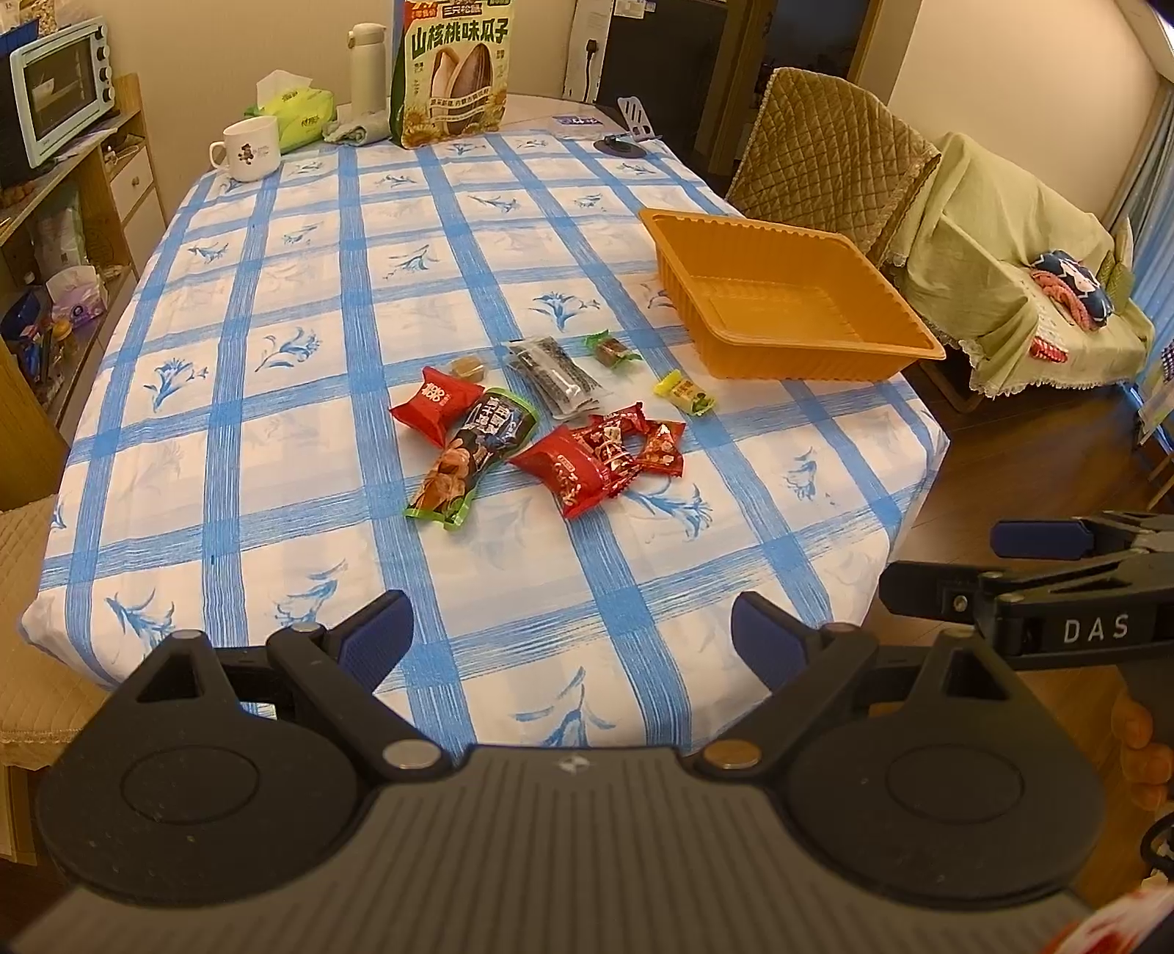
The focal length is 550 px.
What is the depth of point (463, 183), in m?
0.643
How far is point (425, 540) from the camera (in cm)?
32.3
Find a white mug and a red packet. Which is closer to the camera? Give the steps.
White mug: pixel (250, 147), depth ≈ 57.7 cm
Red packet: pixel (442, 398), depth ≈ 36.2 cm
Compare the depths: 36.2 < 57.7
Closer: red packet
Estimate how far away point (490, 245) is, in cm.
54.4
